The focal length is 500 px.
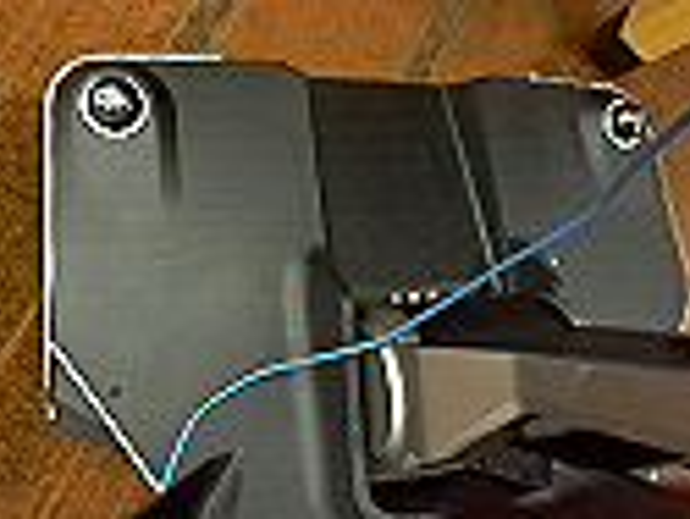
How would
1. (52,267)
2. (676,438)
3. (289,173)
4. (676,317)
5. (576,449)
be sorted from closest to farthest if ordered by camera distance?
(676,438) → (576,449) → (52,267) → (289,173) → (676,317)

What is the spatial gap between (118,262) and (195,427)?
0.14 metres

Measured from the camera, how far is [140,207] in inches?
15.78

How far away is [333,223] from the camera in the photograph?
0.48 meters

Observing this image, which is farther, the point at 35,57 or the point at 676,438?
the point at 35,57

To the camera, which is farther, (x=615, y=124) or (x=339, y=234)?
(x=615, y=124)

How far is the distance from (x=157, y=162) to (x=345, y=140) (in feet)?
0.62

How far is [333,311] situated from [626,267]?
0.36 metres

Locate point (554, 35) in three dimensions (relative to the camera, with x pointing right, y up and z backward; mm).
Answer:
(402, 432, -997)

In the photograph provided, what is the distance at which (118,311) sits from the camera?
379 mm

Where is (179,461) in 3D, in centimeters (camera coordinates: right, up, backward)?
(-12.5, -15.2, -36.9)

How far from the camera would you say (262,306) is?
0.41m

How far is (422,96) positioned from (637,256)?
298 millimetres

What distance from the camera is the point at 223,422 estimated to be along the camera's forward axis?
0.38 m

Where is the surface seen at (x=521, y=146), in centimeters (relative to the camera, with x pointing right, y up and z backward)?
(18.9, 12.2, -55.4)

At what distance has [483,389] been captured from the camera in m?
0.31

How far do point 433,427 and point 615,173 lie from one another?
0.41 metres

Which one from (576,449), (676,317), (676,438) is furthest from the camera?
(676,317)

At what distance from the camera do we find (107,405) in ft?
1.19

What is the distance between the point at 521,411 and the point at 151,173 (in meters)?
0.33

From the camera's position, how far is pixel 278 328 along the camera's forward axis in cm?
40.7

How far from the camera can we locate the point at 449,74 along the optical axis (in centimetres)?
87.5

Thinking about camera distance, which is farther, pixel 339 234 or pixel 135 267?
pixel 339 234
